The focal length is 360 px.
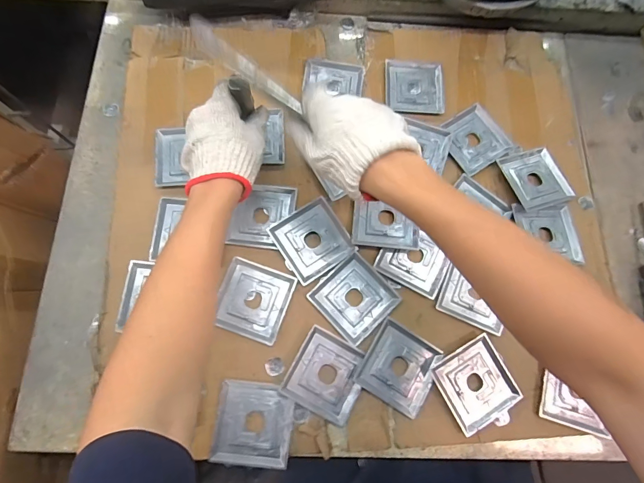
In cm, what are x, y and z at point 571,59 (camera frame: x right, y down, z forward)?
(41.7, -30.5, 59.4)

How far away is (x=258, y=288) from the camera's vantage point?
1.529ft

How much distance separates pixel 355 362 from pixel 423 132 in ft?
1.134

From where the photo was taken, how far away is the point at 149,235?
1.561ft

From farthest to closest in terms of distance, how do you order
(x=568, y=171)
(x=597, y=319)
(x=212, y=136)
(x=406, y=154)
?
(x=568, y=171) > (x=212, y=136) > (x=406, y=154) > (x=597, y=319)

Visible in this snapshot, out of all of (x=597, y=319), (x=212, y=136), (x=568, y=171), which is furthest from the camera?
(x=568, y=171)

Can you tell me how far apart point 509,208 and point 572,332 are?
0.277 meters

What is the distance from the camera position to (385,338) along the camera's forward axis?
45.0 cm

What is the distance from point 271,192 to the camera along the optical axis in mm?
499

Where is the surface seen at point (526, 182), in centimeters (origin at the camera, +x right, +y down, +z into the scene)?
(29.3, -8.5, 50.9)

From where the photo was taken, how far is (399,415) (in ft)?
1.428

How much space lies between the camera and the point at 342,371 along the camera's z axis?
441 mm

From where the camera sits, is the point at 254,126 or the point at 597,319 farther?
the point at 254,126

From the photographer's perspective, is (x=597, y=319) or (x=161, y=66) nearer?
(x=597, y=319)

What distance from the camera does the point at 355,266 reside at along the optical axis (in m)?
0.475

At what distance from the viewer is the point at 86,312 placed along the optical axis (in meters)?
0.456

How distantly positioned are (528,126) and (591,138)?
0.095m

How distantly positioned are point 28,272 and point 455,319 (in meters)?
0.671

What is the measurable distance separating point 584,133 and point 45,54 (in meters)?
1.337

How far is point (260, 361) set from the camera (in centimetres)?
44.9

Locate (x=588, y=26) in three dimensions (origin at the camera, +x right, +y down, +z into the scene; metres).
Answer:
(0.462, -0.371, 0.615)

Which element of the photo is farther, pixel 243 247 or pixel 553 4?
pixel 553 4

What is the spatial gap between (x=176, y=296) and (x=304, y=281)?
0.197m
